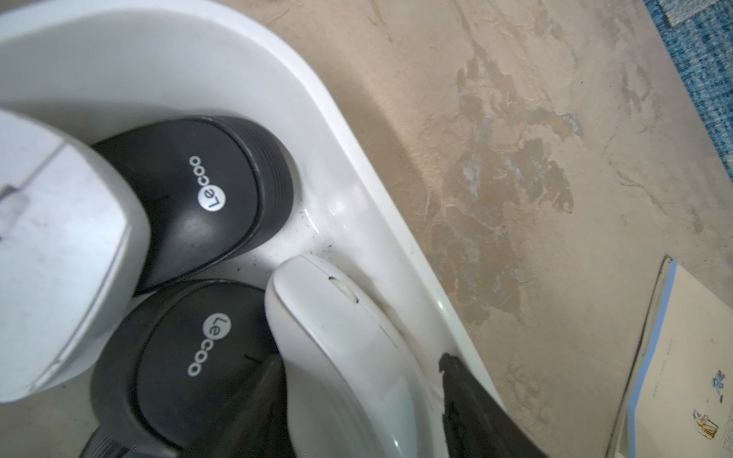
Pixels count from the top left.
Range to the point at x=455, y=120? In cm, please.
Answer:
17.5
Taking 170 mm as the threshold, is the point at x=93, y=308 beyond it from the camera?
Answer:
no
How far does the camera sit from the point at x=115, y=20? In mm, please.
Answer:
71
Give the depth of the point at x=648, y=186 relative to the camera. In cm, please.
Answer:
22.5
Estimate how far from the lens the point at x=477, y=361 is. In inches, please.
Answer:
3.7
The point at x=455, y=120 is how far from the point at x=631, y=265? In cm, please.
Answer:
19.2
